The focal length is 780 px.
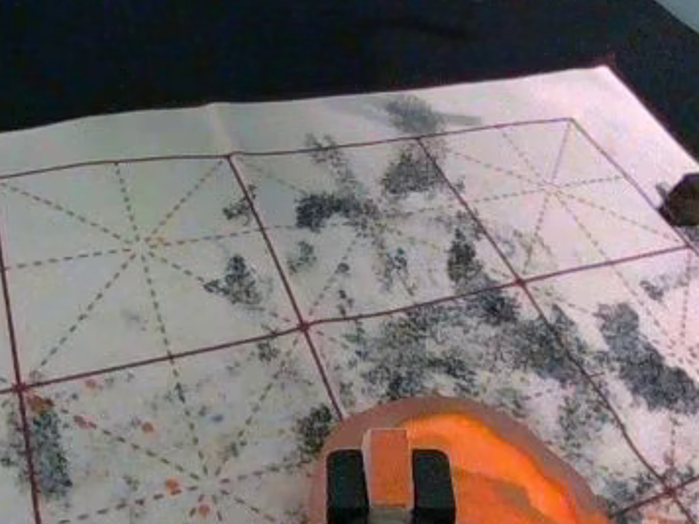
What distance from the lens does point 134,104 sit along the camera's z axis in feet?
1.169

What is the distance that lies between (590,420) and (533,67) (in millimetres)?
240

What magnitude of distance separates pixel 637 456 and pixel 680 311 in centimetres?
8.3

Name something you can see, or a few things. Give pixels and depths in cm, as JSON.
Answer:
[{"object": "small block", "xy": [389, 471], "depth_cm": 14.9}]

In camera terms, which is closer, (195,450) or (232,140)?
(195,450)

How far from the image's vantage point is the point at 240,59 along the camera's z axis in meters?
0.397

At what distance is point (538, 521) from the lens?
0.759 ft

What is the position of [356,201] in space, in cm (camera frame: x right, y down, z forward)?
(0.3, -2.7, 34.1)

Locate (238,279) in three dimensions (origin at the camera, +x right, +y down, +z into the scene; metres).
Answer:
(-0.042, 0.006, 0.297)

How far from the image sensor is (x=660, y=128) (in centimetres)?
42.6

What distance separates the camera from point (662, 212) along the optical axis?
0.374 meters

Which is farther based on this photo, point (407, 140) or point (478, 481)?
point (407, 140)

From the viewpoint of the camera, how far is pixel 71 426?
0.801ft

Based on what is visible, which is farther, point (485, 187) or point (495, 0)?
point (495, 0)

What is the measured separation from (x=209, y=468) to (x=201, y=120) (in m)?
0.175

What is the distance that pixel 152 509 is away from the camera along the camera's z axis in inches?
9.07

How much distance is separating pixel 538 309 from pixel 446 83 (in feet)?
0.518

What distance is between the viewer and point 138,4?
1.356 ft
